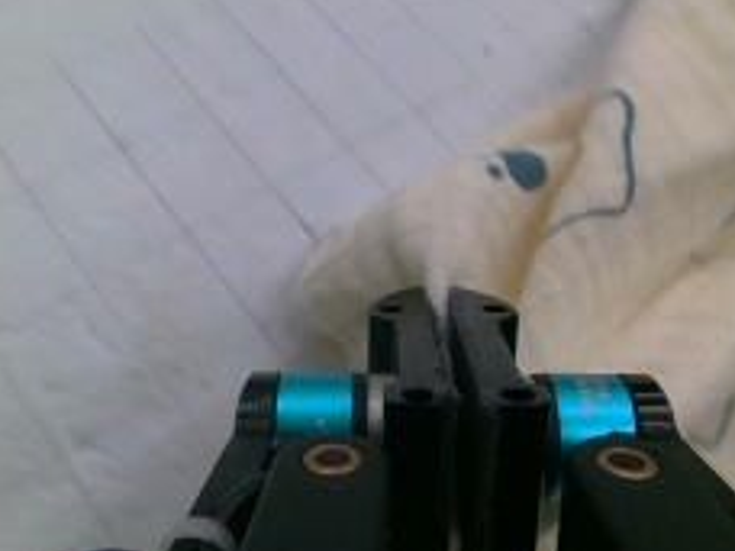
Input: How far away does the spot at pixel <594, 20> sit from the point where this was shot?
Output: Roughly 18.6 centimetres from the viewpoint.
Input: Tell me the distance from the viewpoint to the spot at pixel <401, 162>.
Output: Close to 15.1 centimetres.
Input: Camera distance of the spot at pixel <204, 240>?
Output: It's 13.3 centimetres away.
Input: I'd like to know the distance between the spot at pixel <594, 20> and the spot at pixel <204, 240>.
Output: 12.0 centimetres or so.
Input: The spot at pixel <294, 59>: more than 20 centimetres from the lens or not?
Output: no
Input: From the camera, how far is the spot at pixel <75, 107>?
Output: It's 14.2 centimetres away.
